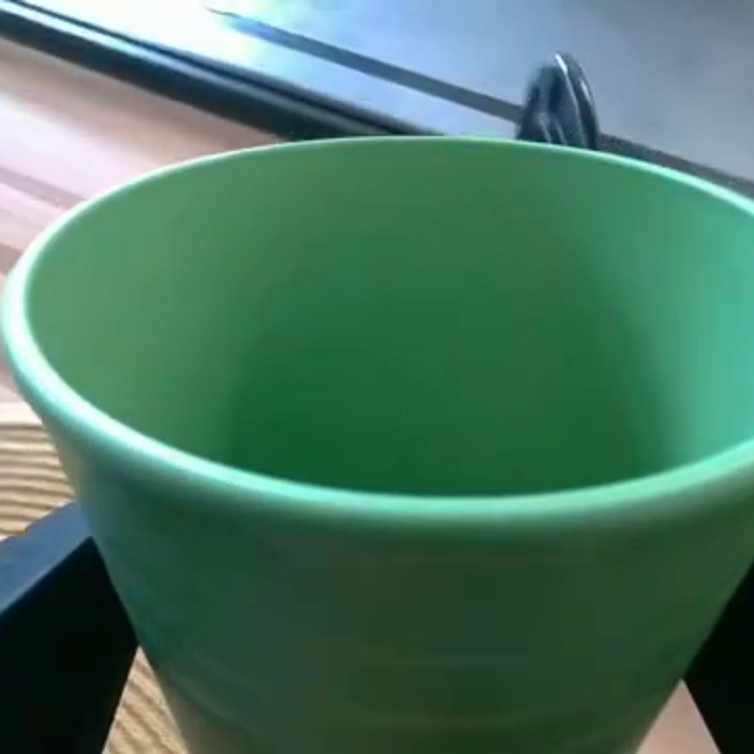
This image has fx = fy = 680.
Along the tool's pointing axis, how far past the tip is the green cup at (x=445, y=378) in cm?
1.2 cm.
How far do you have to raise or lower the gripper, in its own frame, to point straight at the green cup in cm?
Up 1.5 cm.
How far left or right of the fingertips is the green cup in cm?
Right 0.7 cm.
